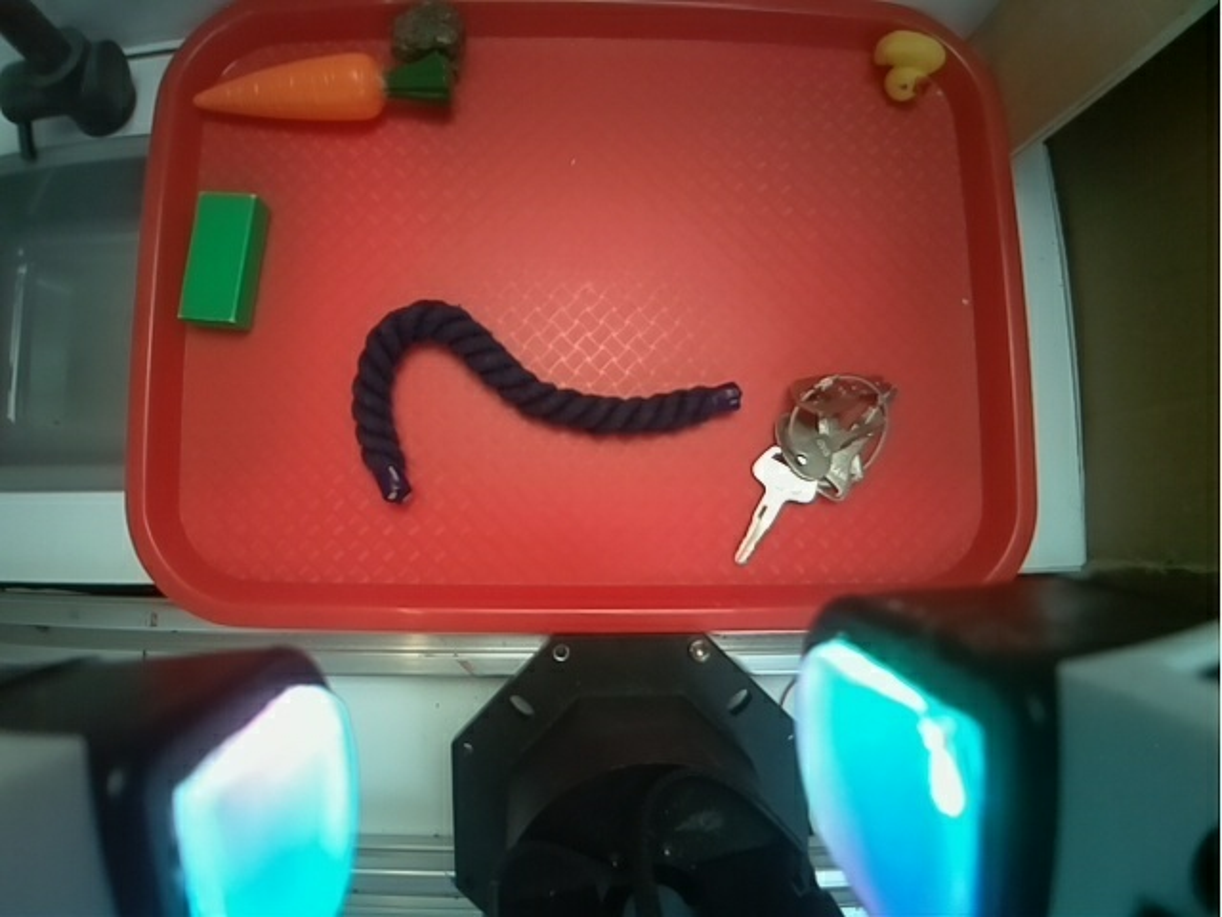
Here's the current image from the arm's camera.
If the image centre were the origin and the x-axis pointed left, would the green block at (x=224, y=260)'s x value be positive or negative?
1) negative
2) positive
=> 2) positive
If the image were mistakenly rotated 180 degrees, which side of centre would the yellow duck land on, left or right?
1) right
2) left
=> 2) left
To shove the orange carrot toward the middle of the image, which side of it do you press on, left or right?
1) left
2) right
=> 1) left
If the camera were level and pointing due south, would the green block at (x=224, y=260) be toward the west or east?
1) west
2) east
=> 2) east
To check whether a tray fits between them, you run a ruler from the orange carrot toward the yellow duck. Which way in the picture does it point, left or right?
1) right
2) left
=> 1) right
